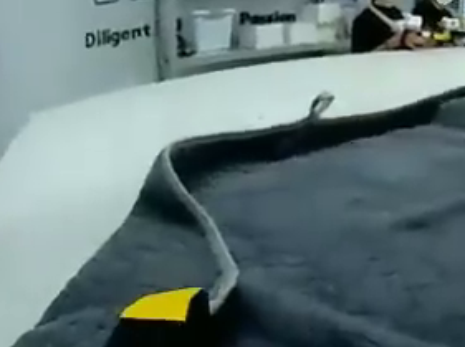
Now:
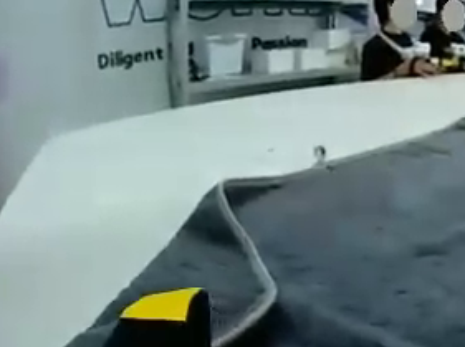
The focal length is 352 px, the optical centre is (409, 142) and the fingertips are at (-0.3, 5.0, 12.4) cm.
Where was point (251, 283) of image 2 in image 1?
[210, 265]
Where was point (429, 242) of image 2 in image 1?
[416, 215]
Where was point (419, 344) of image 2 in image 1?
[411, 335]
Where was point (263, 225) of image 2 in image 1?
[227, 200]
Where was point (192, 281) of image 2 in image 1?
[149, 267]
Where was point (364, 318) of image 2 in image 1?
[341, 305]
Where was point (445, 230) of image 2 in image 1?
[434, 202]
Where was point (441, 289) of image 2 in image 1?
[432, 270]
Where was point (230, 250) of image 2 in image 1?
[186, 228]
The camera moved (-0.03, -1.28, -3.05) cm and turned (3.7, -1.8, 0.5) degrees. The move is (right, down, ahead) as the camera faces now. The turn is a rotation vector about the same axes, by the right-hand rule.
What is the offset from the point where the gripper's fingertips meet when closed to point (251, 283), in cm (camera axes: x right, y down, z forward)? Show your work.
Match in image 1: (210, 265)
Lens distortion: too large to triangulate
Depth ≈ 21.2 cm
Right of the camera ≈ -10.9 cm
Down from the camera ≈ 9.8 cm
Offset = (right, down, depth) - fingertips = (-10.9, 9.8, 21.2) - (-0.3, 5.0, 12.4) = (-10.6, 4.8, 8.8) cm
Is that point where the fingertips would close? no
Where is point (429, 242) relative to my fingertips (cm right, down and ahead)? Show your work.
Match in image 1: (416, 215)
Lens distortion: small
With the camera's turn undone = (416, 215) rotated by (-3.7, 1.8, -0.5) degrees = (428, 239)
Disparity in y = 239 - 242 = -3 px, too small to triangulate
Depth ≈ 29.2 cm
Right of the camera ≈ 1.7 cm
Down from the camera ≈ 8.5 cm
Offset = (right, down, depth) - fingertips = (1.7, 8.5, 29.2) - (-0.3, 5.0, 12.4) = (2.0, 3.5, 16.8) cm
Is that point where the fingertips would close? no
